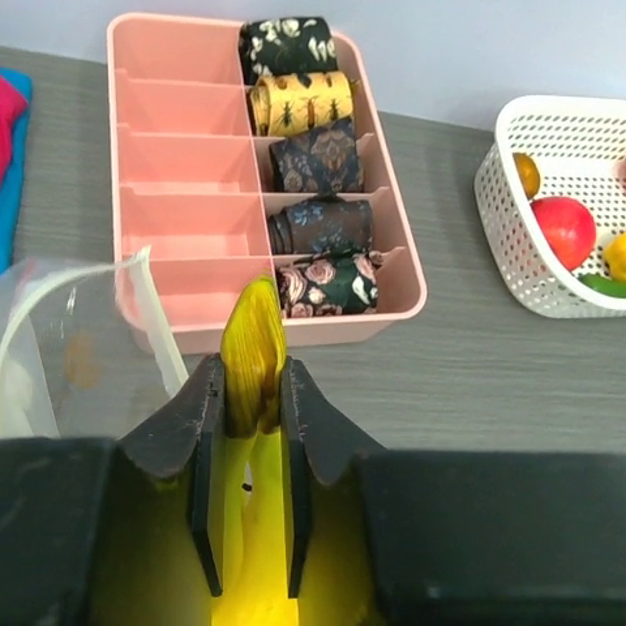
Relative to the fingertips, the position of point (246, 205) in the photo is higher.
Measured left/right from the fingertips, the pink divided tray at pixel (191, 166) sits 6.7 centimeters left.
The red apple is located 44.0 centimeters from the end effector's fingertips.
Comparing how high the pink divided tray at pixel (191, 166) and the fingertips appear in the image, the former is higher.
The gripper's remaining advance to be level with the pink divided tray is 31.7 centimeters.
